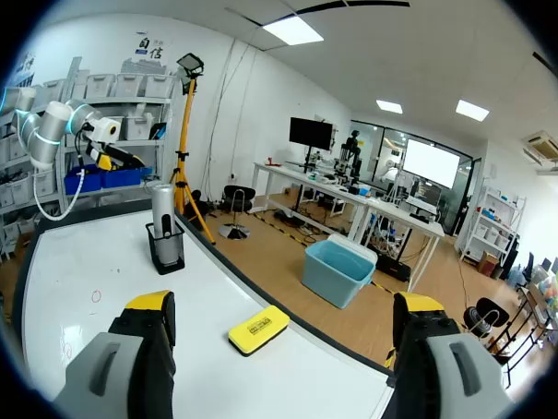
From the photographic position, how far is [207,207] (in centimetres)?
212.8

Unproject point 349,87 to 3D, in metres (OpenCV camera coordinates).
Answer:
(1.485, -2.636, 3.386)

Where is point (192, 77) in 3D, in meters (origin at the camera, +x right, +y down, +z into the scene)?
(-0.801, -1.200, 1.350)

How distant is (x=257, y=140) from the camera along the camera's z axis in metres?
3.15

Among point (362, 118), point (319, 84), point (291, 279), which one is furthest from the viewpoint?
point (362, 118)

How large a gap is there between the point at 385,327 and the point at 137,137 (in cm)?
268.7

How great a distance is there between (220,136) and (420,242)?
4.02 metres

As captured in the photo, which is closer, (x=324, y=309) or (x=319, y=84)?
(x=324, y=309)

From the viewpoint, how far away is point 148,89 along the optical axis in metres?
1.23

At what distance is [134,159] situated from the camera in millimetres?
424

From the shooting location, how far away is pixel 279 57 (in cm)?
266.0

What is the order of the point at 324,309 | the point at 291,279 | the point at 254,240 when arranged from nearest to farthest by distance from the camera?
the point at 324,309, the point at 291,279, the point at 254,240

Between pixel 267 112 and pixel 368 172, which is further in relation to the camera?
pixel 368 172

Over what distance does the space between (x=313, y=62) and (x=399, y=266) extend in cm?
342.2

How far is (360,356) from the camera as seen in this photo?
259 mm

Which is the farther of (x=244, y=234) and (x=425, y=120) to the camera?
(x=425, y=120)

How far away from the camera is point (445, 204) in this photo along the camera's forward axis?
3.98 m

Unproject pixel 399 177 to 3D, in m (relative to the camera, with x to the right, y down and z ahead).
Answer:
(1.501, -0.401, 2.065)

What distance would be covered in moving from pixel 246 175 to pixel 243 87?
148.8 cm

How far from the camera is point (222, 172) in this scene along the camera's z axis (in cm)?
286.1

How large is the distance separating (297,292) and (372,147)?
5168 mm

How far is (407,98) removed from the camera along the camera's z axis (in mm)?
2804

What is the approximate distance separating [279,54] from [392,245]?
139.63 inches
